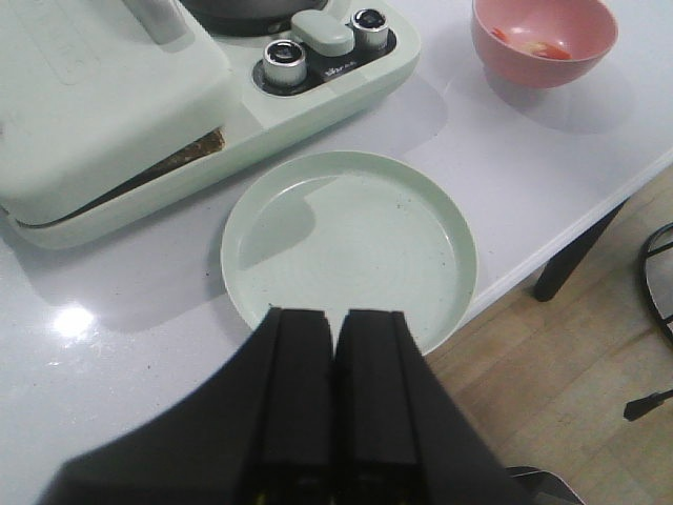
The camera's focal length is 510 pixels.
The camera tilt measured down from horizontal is 59°.
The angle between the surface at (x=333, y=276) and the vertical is 89°.
